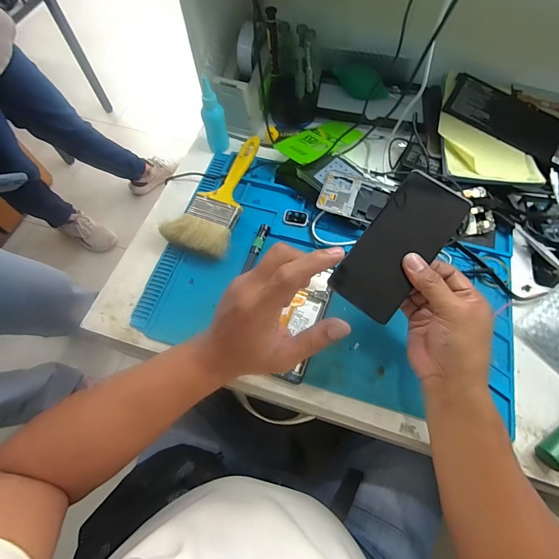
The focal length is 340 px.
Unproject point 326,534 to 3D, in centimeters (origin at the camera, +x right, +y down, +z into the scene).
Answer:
(5.0, 26.2, 35.7)

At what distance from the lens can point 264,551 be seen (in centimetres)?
32.8

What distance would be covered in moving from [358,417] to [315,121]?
1.616 feet

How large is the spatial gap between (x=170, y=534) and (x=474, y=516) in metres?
0.274

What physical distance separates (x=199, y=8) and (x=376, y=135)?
32.8cm

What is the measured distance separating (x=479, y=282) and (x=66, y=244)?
58.67 inches

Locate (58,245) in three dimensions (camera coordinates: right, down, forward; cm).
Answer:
(-88.9, -14.4, 139.3)

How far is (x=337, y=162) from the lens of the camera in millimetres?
507

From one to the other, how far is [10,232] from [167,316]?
1.307 meters

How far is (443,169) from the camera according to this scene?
0.484 m

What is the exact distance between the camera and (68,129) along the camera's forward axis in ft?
3.382

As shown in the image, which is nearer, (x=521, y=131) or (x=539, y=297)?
(x=539, y=297)

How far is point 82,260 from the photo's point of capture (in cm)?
132.5

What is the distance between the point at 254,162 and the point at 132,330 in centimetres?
31.1

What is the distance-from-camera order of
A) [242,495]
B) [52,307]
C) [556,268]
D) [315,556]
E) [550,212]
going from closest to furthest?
[315,556]
[242,495]
[556,268]
[550,212]
[52,307]

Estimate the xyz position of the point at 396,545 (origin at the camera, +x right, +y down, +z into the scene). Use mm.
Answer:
(155, 350, 454)

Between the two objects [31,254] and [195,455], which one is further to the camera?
[31,254]

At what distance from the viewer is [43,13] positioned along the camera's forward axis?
1200 mm

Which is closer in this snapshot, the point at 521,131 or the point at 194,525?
the point at 194,525

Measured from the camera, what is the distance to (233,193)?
51.1cm

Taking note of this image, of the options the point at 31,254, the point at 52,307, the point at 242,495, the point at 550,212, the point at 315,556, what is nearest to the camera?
the point at 315,556

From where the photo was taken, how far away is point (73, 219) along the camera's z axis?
1.249 m

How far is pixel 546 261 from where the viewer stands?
0.440 metres
